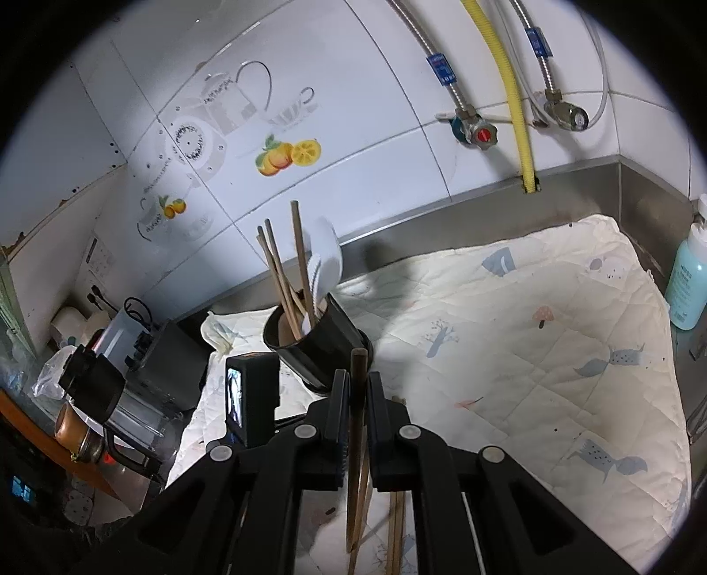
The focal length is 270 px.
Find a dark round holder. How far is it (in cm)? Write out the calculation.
Pixel: (322, 352)
Edge pixels: (289, 367), (347, 316)
Apparent span = √((347 − 289)² + (367 − 316)²) = 77 px
Real span ≈ 9.5 cm
Depth = focal length × real span / apparent span = 270 × 9.5 / 77 = 33.3 cm
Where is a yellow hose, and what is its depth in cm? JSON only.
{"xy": [529, 172], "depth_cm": 28.0}
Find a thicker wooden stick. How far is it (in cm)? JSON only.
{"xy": [295, 214], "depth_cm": 22.7}
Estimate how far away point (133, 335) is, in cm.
51.0
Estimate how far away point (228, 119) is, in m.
0.289
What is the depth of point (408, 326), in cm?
37.3
